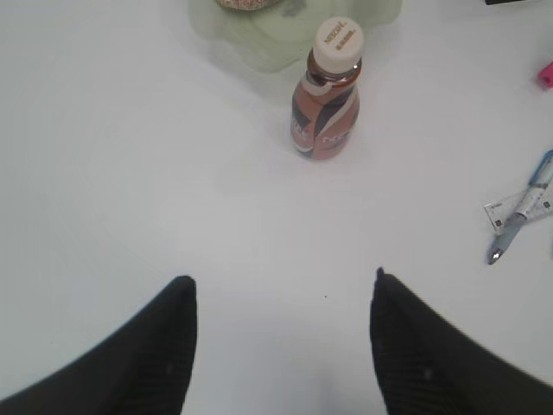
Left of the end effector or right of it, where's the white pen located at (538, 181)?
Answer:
Right!
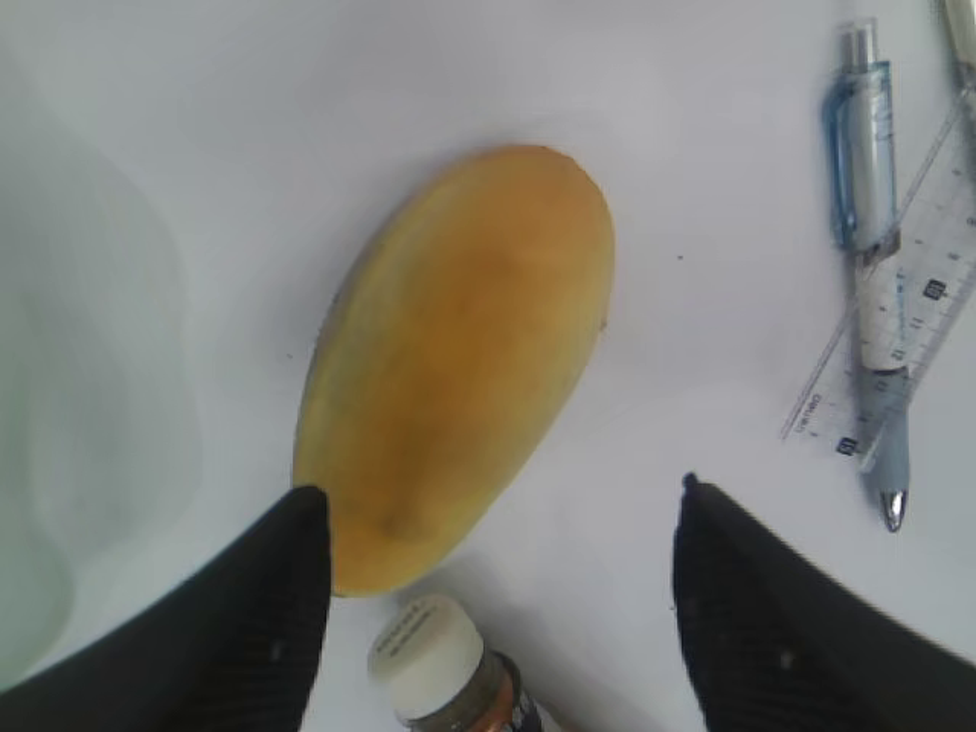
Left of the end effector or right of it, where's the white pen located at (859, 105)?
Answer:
Right!
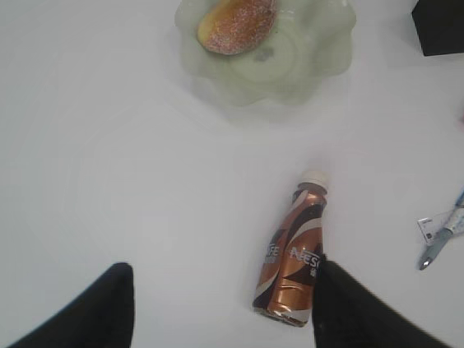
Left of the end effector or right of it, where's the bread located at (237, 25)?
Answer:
Right!
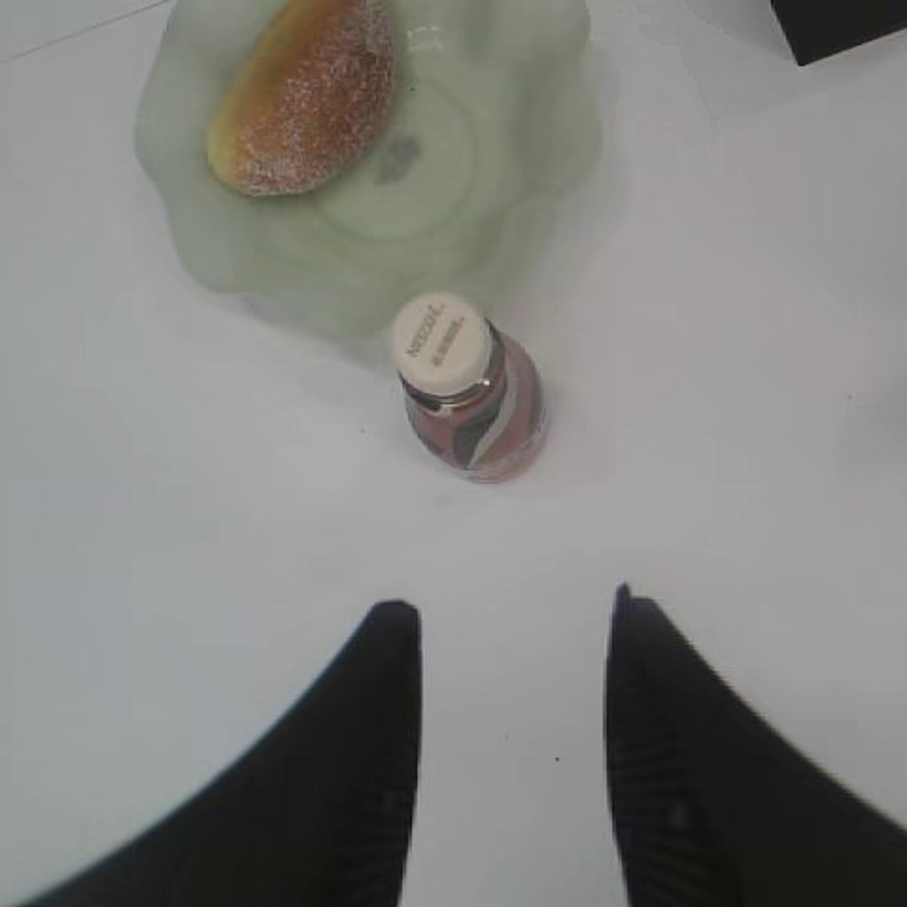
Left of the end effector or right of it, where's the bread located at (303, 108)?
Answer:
Left!
